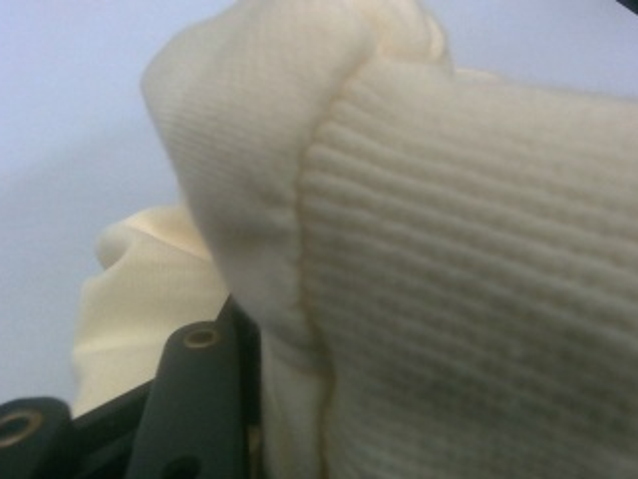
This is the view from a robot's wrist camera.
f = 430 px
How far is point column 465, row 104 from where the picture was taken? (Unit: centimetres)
5.5 centimeters.
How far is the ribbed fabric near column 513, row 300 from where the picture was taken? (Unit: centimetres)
4.8 centimeters.
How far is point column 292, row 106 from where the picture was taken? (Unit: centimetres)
6.0 centimeters.
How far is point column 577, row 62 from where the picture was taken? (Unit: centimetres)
33.2 centimeters.
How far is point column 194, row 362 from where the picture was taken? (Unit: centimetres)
7.8 centimeters.
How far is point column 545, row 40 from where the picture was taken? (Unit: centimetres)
33.9 centimeters.
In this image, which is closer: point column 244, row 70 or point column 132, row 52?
Point column 244, row 70.
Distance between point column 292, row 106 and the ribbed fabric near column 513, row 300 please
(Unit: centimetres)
3.8 centimeters.
